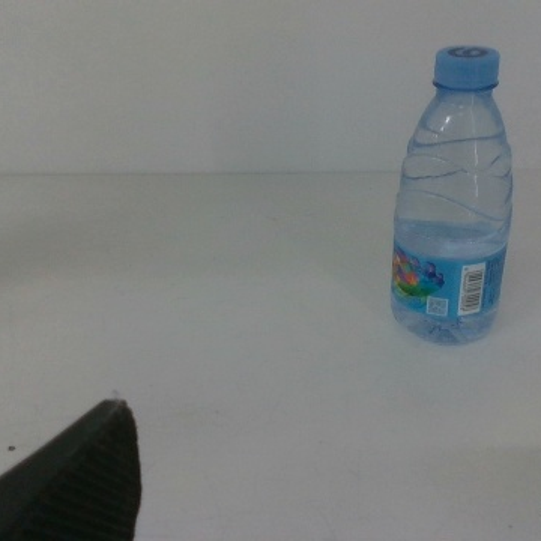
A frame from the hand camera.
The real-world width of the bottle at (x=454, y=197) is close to 5.9 cm.
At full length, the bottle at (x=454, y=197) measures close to 16.3 cm.
